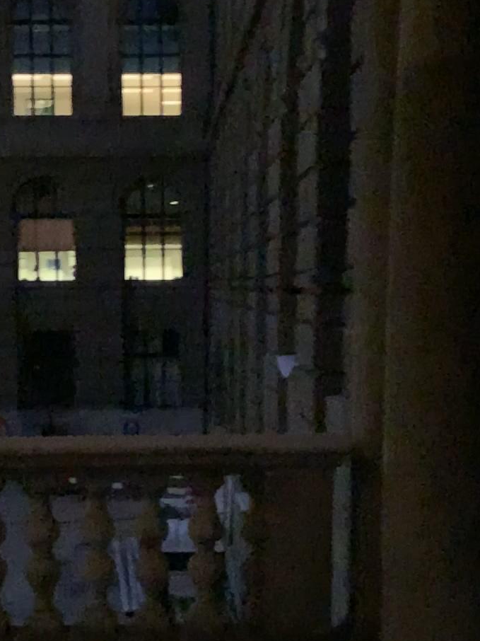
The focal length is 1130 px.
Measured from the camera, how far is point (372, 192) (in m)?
4.32

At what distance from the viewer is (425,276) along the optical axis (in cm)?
375

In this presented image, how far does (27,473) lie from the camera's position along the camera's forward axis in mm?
4544

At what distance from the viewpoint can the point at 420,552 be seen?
377cm

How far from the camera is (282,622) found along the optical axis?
4528mm

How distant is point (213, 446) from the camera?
454 cm

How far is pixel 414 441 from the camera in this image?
3759mm

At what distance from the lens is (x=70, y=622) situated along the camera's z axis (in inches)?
180

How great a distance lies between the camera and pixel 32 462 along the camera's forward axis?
451 cm
